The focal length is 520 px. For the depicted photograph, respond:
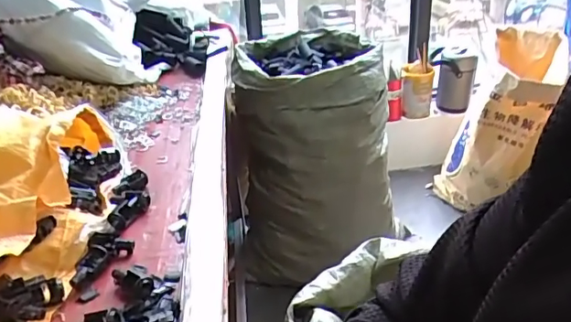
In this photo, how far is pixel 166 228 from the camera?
675 mm

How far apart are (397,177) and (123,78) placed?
1.112 metres

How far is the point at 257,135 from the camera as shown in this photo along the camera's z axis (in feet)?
4.156

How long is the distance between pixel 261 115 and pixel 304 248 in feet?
1.324

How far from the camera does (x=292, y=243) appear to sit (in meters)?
1.399

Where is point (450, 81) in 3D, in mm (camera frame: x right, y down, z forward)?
(586, -281, 1841)

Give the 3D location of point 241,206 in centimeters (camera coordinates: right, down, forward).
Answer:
(-14.3, 14.6, 167.4)

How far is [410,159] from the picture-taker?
1956 mm

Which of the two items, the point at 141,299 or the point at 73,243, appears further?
the point at 73,243

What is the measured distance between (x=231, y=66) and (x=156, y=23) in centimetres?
20.7

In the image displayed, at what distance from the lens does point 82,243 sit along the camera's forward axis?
62.1 cm

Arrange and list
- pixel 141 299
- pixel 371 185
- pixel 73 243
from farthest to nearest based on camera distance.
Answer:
pixel 371 185 > pixel 73 243 > pixel 141 299

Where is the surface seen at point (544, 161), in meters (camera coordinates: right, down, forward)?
(0.113, 0.000, 0.227)

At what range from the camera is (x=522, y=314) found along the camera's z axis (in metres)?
0.232

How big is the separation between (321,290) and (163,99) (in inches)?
20.70

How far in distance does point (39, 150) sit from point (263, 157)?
645 mm

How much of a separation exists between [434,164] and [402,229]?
17.96 inches

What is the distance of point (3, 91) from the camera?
0.919 meters

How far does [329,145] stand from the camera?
121.4 centimetres

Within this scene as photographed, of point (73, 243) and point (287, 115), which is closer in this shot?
point (73, 243)

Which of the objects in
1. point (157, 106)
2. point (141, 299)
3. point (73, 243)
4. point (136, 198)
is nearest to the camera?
point (141, 299)

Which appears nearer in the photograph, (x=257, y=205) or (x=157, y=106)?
(x=157, y=106)

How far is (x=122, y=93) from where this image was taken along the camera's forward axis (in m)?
1.044
